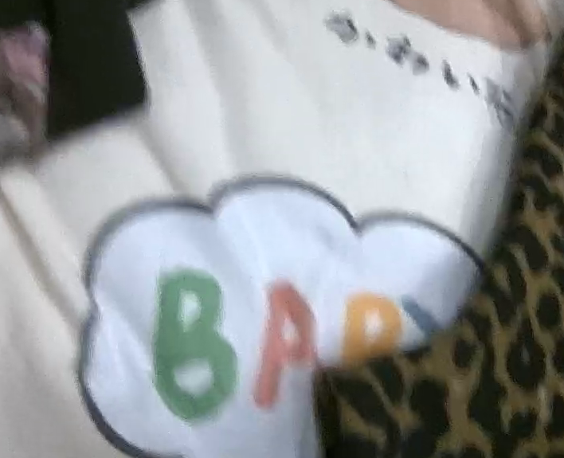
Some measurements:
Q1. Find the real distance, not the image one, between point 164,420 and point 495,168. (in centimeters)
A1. 17.2 centimeters

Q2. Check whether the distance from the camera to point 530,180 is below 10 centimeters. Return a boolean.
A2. false

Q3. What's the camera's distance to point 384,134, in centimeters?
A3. 23.1 centimeters

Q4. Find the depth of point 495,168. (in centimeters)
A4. 24.3 centimeters

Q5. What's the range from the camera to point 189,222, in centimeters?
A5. 19.5 centimeters

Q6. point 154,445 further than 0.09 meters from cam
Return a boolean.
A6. true

